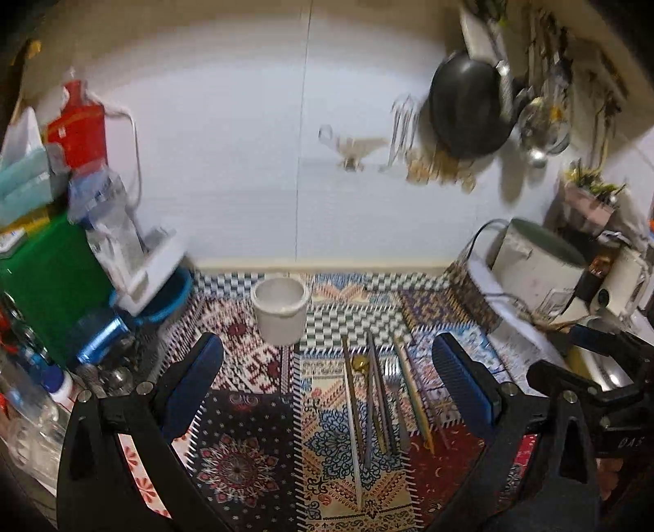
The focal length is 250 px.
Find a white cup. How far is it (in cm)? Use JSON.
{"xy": [280, 308], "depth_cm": 35.8}
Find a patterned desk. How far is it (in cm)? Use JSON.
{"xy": [245, 458], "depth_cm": 23.8}
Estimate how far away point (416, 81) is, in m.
0.364
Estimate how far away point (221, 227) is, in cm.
48.3
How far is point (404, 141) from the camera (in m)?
0.434
